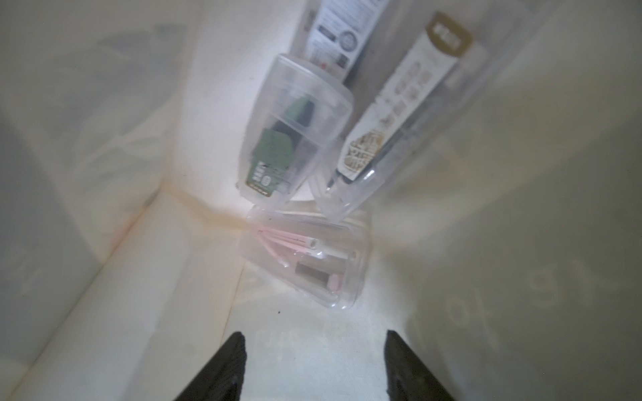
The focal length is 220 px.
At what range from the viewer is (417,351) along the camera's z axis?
138mm

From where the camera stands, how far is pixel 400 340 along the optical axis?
8.6 cm
